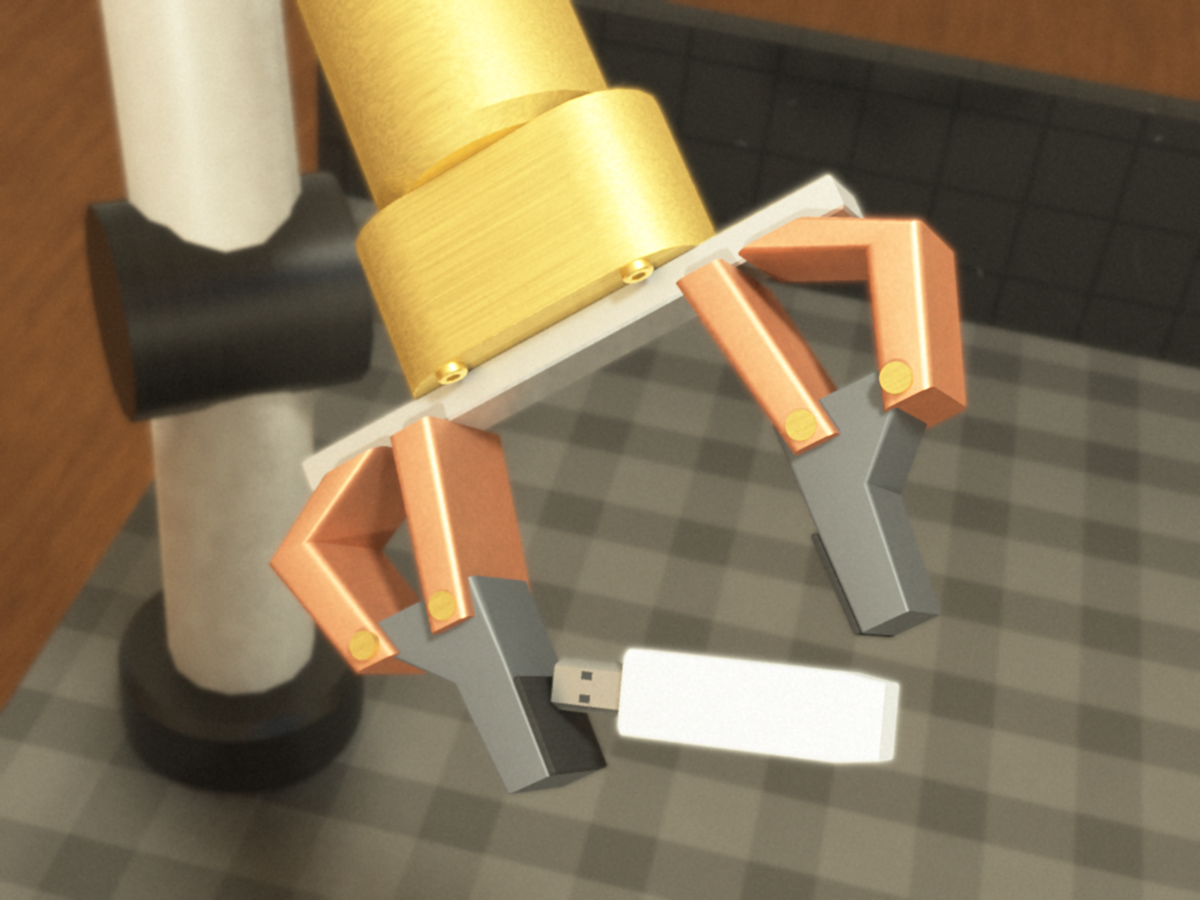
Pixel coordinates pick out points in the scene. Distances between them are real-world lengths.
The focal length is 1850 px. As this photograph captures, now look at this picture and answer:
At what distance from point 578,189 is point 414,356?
0.037m

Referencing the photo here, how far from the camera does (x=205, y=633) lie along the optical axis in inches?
24.46

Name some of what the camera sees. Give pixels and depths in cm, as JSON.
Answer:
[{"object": "plug", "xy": [736, 704], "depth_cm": 27.1}]

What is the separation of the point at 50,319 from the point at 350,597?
167.7 cm

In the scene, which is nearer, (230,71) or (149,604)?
(230,71)

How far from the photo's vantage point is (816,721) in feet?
0.873

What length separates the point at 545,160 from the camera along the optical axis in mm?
283

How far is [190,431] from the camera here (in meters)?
0.566

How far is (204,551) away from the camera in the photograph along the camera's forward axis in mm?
597

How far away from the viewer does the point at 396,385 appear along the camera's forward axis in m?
0.835

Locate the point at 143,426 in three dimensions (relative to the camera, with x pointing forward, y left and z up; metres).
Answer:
(1.763, 0.434, 0.022)

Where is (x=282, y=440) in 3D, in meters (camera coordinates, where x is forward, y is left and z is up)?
(0.576, 0.099, 0.003)

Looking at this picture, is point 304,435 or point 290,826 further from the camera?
point 290,826

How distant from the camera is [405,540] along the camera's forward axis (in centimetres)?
75.7

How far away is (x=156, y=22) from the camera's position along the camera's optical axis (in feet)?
1.661

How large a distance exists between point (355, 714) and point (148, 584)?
11.5cm

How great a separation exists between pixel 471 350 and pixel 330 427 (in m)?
0.531

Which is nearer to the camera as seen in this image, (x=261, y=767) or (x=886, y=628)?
(x=886, y=628)
